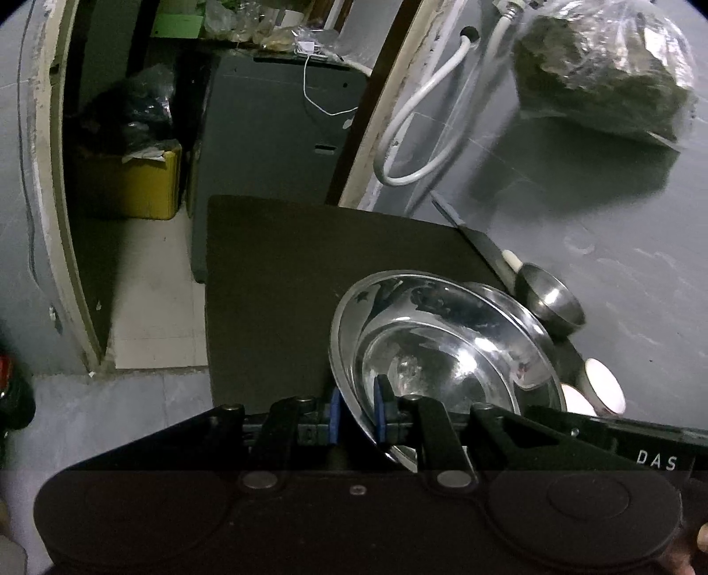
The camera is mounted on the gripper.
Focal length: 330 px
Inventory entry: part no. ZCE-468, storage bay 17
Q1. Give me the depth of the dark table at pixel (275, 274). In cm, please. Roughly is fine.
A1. I'd say 31 cm.

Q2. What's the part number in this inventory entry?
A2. The part number is ZCE-468.

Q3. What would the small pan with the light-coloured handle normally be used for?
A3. Cooking or heating food

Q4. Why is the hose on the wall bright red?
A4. It isn't red, the hose on the wall is white.

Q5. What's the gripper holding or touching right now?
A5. The rim of a shiny metal basin, by the look of it

